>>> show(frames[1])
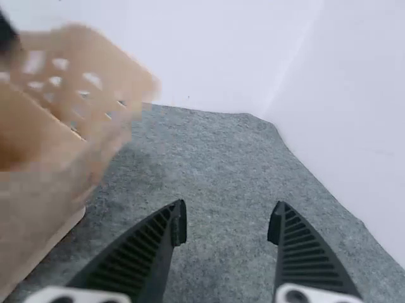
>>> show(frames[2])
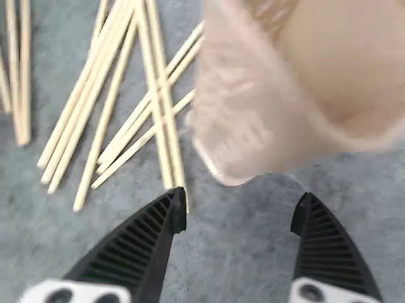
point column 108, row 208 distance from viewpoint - 211 mm
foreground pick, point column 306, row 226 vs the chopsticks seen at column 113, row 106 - point column 306, row 226
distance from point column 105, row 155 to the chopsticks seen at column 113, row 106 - 41 mm
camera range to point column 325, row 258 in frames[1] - 89 mm
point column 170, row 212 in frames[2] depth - 116 mm
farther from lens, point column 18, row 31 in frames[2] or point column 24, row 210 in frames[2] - point column 18, row 31 in frames[2]
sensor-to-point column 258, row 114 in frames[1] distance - 650 mm
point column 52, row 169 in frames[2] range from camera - 210 mm
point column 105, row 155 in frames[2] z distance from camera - 220 mm
